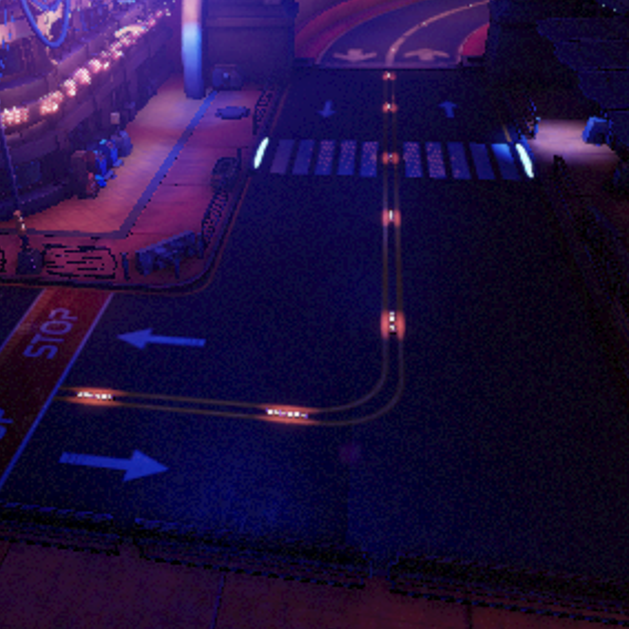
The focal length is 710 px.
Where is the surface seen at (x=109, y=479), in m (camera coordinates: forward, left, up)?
(17.33, 5.27, -4.22)

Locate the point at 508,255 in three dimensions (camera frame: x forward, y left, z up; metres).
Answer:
(27.73, -6.93, 2.11)

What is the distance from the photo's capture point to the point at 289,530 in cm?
1637

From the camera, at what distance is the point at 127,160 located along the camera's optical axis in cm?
3482

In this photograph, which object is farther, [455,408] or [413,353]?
[413,353]

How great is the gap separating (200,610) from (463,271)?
1642 centimetres

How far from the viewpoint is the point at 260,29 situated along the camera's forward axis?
44.3 meters

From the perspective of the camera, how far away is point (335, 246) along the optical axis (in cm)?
2802

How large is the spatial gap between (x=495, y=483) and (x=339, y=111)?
2864 cm

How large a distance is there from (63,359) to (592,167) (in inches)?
998

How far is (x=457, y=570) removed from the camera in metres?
15.8

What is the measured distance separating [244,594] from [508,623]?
17.2ft

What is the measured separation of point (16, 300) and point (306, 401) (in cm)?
1153

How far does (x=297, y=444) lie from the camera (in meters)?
18.8

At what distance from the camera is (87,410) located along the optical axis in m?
19.4

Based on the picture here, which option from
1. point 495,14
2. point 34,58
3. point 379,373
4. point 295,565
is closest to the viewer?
point 295,565

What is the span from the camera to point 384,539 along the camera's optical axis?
16345 mm

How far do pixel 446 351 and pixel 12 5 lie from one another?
67.9 feet

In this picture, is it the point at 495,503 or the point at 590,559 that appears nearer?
the point at 590,559

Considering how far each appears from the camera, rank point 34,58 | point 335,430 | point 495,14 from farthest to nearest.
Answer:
point 495,14
point 34,58
point 335,430

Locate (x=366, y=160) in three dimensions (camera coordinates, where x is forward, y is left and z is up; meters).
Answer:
(35.52, -2.26, 7.42)

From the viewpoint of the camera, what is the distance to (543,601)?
577 inches

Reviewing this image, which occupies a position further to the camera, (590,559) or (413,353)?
(413,353)
